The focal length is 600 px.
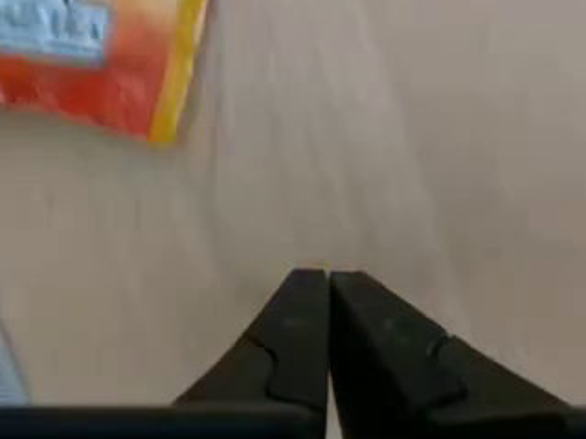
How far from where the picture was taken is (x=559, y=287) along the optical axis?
0.12 metres

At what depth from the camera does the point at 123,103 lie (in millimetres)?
110

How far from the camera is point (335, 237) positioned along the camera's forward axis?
0.381 feet

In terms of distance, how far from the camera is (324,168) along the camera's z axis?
0.12m

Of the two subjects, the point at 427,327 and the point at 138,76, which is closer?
the point at 427,327

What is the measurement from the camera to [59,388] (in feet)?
0.39

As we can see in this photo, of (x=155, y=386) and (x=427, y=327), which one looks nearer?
(x=427, y=327)

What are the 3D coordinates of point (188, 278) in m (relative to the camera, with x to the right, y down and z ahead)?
(-0.021, 0.011, 0.116)

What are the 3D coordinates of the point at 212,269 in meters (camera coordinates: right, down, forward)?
(-0.016, 0.010, 0.116)

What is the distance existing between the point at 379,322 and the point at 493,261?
0.151 ft

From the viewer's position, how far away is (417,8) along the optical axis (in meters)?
0.11

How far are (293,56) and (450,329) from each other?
61 mm

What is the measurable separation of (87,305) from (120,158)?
0.097 feet

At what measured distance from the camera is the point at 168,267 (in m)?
0.12

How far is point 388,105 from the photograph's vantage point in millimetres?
115

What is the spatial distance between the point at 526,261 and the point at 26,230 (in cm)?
9.7

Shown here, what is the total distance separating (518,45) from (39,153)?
95 mm

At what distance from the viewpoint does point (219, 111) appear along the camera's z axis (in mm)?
114

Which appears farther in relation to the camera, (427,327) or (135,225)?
(135,225)

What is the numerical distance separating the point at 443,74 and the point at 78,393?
3.72 inches

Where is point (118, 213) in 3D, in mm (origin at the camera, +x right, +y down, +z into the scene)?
(-34, -1, 115)
